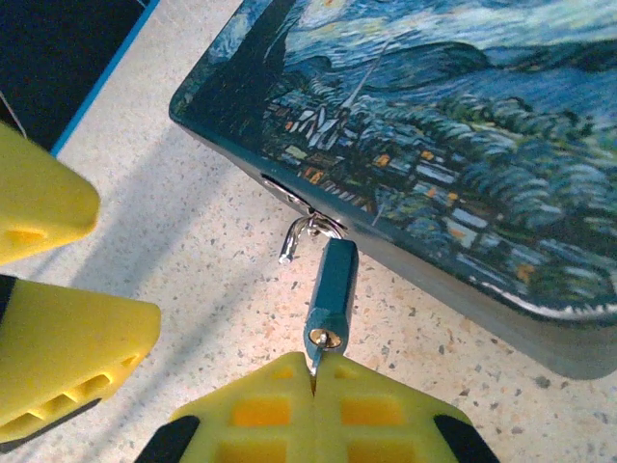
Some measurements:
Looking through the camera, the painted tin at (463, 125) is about 7.6 cm away.
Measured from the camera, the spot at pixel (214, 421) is 6.2 cm away.
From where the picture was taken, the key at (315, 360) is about 8.7 cm away.
